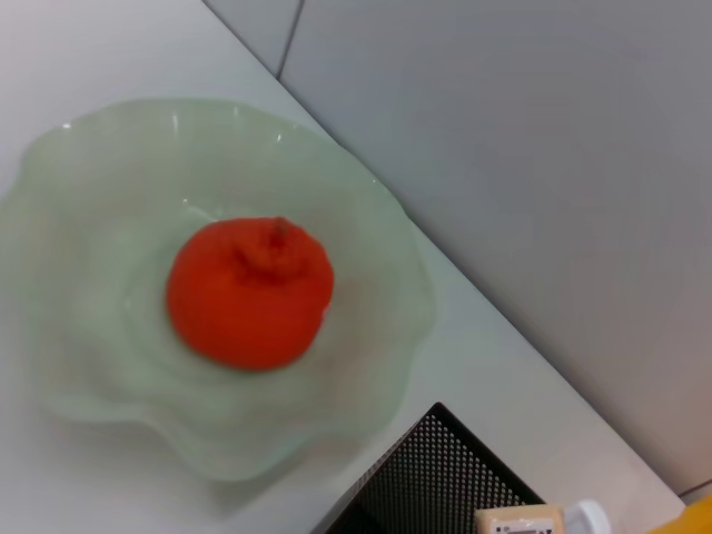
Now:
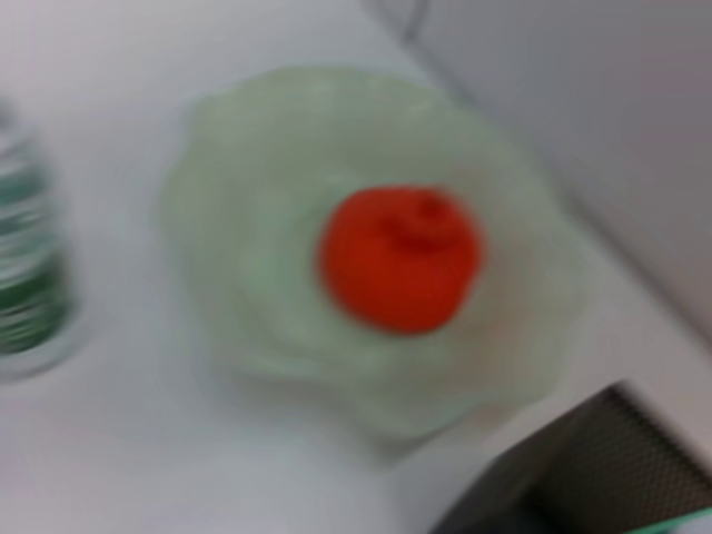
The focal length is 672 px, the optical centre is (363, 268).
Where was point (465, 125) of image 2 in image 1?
[323, 159]
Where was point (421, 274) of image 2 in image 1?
[267, 307]
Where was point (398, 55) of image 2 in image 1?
[263, 91]
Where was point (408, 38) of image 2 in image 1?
[274, 75]
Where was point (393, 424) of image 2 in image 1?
[238, 465]
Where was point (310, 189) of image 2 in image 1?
[160, 222]
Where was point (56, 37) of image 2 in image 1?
out of view
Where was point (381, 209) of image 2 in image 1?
[226, 241]
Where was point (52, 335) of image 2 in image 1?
out of view
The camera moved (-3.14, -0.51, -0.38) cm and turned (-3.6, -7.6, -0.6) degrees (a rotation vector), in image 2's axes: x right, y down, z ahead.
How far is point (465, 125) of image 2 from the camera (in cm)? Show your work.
Match in image 1: (323, 159)
Lens distortion: small
With the camera's turn undone = (323, 159) rotated by (3.6, 7.6, 0.6) degrees = (414, 115)
Parallax in x = 414 - 465 = -51 px
Pixels from centre = 414 - 363 = 51 px
Depth = (focal length * move right - pixels from centre * move ahead) / parallax = (672 * (-3.14) - 51 * (-0.38)) / (-51) = (-2110.08 - (-19.38)) / (-51) = -2090.7 / (-51) = 41.0 cm
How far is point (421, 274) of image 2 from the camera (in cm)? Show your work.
Match in image 1: (267, 307)
Lens distortion: small
With the camera's turn undone = (267, 307) rotated by (3.6, 7.6, 0.6) degrees = (357, 264)
Parallax in x = 357 - 421 = -64 px
Pixels from centre = 357 - 363 = -6 px
Depth = (focal length * move right - pixels from centre * move ahead) / parallax = (672 * (-3.14) - (-6) * (-0.38)) / (-64) = (-2110.08 - 2.28) / (-64) = -2112.36 / (-64) = 33.0 cm
